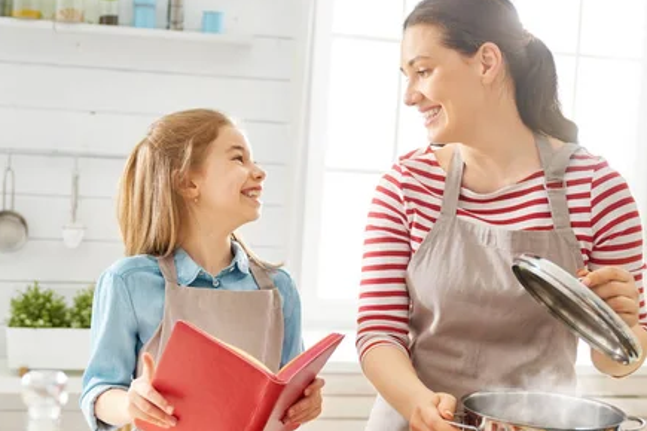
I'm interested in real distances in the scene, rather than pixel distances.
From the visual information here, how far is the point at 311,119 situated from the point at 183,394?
2.09 meters

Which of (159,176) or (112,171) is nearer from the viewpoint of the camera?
(159,176)

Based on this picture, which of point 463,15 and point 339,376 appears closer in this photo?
point 463,15

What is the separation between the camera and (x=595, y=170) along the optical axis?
1.73m

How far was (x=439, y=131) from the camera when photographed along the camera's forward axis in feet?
5.61

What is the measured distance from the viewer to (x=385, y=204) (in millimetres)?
1769

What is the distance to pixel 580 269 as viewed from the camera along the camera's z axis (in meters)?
1.62

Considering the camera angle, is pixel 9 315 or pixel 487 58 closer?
pixel 487 58

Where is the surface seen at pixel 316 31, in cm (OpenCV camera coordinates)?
(-3, -66, 334)

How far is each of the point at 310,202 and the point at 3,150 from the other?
1057 mm

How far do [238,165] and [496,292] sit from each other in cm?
57

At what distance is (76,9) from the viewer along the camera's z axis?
9.61 feet

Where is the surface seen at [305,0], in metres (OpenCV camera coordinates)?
(-0.06, -0.73, 3.17)

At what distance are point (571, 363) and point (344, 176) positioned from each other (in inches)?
70.3

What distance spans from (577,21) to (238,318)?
2322 mm

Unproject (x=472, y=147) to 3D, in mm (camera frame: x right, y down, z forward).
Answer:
(284, -129, 1778)

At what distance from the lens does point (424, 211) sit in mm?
1761

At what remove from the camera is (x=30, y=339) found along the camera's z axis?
2.77 meters

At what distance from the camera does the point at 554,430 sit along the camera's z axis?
116cm

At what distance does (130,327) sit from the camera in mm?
1736

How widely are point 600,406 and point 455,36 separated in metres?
0.71
